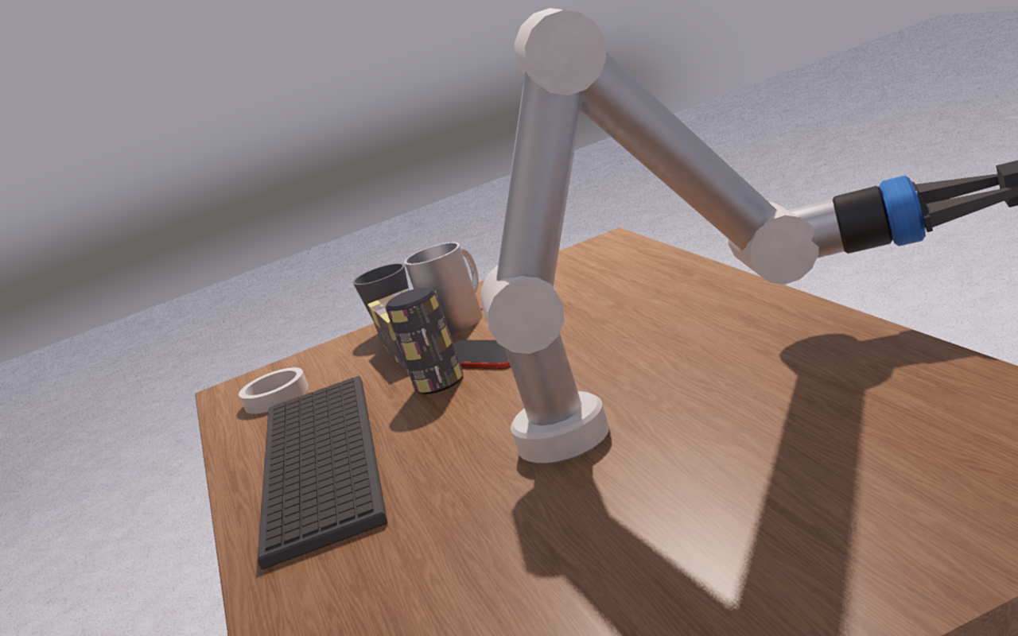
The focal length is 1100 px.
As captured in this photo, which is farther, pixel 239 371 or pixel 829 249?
pixel 239 371

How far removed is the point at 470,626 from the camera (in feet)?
2.853

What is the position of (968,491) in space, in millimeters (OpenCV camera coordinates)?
(351, 133, 837)

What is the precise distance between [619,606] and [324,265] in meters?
4.794

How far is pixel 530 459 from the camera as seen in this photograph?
1.101 m

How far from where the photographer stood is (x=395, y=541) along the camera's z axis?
3.409 ft

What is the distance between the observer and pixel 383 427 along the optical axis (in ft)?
4.329

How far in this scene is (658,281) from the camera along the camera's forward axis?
152.0 centimetres

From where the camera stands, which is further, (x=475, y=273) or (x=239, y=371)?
(x=239, y=371)

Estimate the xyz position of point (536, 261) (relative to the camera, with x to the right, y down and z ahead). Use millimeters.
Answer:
(26, -54, 1044)

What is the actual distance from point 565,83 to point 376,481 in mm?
456

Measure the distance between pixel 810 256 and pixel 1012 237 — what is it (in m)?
2.286

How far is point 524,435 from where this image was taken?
109.4 cm

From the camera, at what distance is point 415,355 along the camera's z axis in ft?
4.450

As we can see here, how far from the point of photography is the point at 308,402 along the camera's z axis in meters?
1.435

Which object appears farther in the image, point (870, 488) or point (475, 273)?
point (475, 273)

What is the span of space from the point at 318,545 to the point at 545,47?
52.2 centimetres
